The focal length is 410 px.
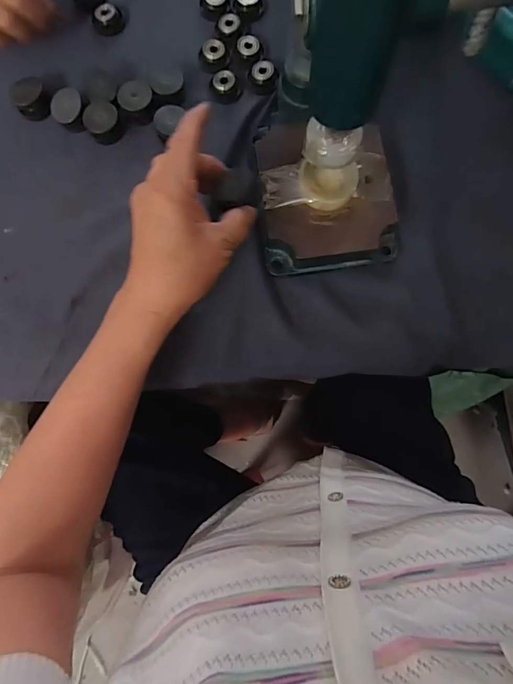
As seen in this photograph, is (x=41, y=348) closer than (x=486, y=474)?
Yes

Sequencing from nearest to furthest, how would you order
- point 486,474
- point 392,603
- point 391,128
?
point 392,603 → point 391,128 → point 486,474

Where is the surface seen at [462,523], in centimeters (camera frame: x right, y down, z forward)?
(12.4, 10.9, 24.5)

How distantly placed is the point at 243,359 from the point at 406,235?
0.182 m

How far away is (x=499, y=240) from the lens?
0.351 meters

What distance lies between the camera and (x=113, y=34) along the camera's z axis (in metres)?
0.424

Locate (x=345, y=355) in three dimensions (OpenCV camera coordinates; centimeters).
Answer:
(7.6, 1.1, 34.9)

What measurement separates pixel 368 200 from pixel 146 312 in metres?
0.206

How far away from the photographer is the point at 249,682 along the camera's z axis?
0.582 feet

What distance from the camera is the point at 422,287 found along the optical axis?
1.155 feet

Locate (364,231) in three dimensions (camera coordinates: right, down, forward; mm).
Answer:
(89, -91, 336)

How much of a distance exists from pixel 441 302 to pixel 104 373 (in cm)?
27.7

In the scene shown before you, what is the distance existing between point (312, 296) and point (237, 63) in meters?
0.253

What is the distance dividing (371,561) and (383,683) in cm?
7.6

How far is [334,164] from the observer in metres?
0.290

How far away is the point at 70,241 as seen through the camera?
0.370 metres

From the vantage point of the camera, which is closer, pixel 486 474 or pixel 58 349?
pixel 58 349

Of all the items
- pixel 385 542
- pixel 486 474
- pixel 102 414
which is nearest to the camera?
pixel 385 542

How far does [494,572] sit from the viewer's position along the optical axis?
210 mm

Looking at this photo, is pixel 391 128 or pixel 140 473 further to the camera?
pixel 140 473

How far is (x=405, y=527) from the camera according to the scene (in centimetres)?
25.4

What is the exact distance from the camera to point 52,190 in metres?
0.385

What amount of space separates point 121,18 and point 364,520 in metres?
0.527
